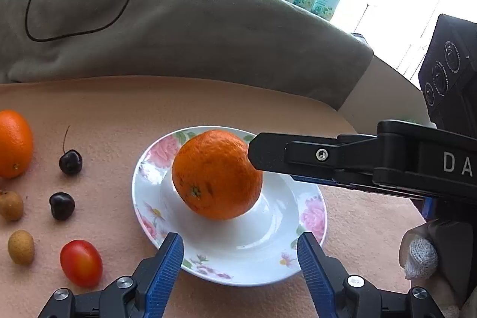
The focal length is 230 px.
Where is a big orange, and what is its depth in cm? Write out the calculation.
Pixel: (215, 179)
Edge pixels: (195, 136), (237, 216)
Apparent size = sqrt((237 - 195)^2 + (216 - 136)^2) = 90 px
Physical size ≈ 6.6 cm
Depth = focal length * physical size / apparent size = 230 * 6.6 / 90 = 16.9 cm
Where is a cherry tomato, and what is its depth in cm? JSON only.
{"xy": [79, 256], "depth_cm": 11.8}
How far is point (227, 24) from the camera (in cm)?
29.4
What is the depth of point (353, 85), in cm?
47.5
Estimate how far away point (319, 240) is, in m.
0.187
